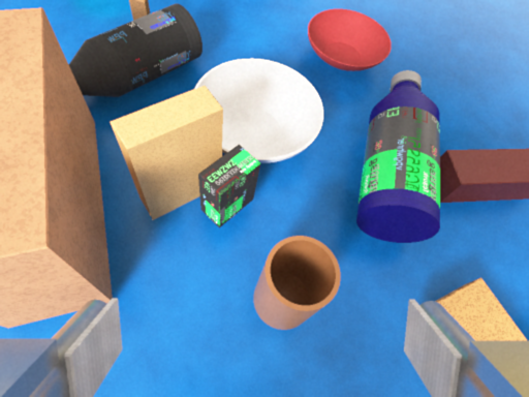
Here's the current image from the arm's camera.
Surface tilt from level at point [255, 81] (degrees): 43 degrees
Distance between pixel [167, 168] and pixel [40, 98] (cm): 8.5cm
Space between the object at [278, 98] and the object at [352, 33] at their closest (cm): 5.2cm
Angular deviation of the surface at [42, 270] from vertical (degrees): 0 degrees
